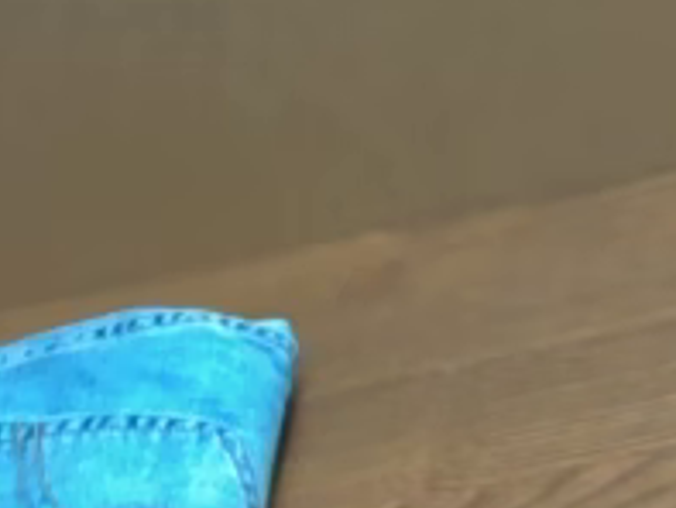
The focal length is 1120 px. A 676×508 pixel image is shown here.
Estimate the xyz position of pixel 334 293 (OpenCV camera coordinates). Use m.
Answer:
(0.001, 0.020, 0.576)

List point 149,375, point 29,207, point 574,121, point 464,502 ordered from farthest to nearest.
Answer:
point 29,207, point 574,121, point 149,375, point 464,502

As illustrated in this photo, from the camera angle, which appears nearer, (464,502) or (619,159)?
(464,502)

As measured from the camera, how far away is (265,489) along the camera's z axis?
0.41 m

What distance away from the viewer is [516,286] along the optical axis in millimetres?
530

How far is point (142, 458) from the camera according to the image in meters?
0.41

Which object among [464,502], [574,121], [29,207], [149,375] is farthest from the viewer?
[29,207]

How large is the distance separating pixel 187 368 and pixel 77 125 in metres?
0.22

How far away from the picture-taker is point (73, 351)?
0.47 m

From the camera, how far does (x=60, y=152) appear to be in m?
0.62

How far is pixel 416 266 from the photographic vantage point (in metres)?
0.58

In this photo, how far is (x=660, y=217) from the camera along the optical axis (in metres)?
0.55

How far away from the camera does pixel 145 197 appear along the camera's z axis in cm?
63.3

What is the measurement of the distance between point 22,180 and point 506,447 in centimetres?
32.9

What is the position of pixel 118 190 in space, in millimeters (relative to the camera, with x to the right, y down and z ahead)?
(-110, -32, 632)

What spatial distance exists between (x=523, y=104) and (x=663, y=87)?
0.08 m

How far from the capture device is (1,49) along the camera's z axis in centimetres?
60.1

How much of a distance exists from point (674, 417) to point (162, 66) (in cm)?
32.5

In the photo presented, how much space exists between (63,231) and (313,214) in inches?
5.19

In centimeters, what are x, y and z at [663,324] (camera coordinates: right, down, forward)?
(13.8, 3.0, 46.0)

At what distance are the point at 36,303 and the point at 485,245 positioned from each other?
254 mm

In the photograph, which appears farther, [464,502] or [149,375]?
[149,375]

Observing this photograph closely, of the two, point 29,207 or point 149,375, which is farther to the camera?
point 29,207
